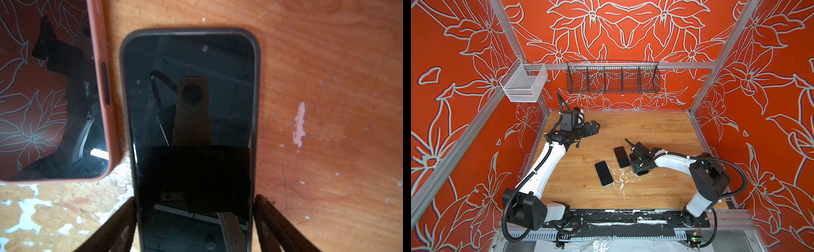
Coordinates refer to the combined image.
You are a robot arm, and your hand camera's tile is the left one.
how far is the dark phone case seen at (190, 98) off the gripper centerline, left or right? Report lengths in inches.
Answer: The left/right gap between the gripper fingers and the dark phone case seen at (190, 98) measures 0.1in to the left.
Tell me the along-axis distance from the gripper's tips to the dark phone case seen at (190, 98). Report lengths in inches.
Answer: In the gripper's forward direction, the gap from the tips to the dark phone case seen at (190, 98) measures 0.7in.
